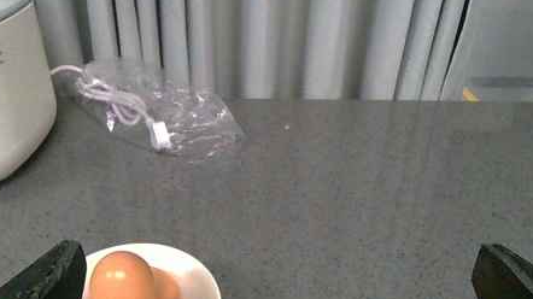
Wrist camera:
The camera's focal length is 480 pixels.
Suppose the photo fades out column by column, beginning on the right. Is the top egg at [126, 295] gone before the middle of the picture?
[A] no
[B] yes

[A] no

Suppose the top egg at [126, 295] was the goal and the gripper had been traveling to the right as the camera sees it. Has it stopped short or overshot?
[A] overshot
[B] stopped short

[A] overshot

